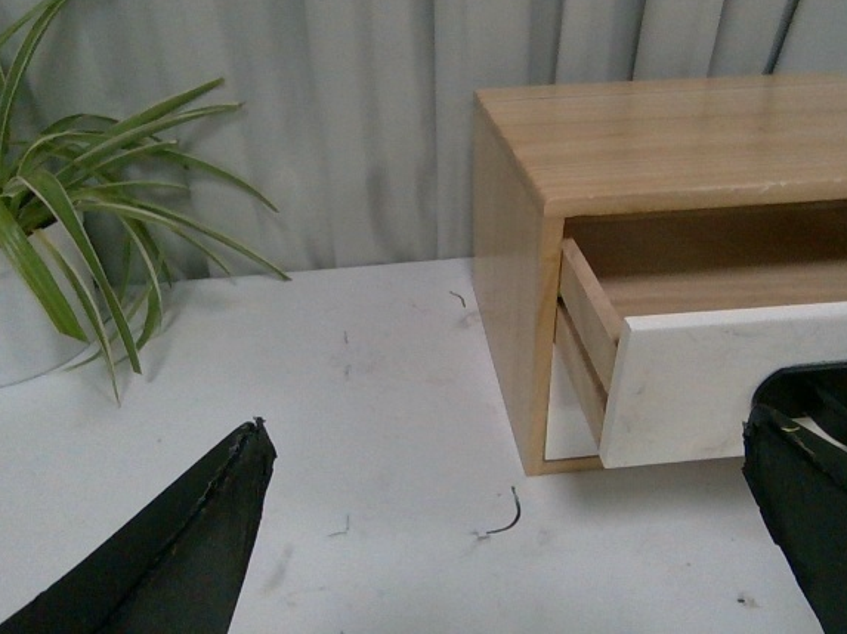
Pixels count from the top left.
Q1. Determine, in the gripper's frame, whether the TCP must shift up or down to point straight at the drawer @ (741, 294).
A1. down

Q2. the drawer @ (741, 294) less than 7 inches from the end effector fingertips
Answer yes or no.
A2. no

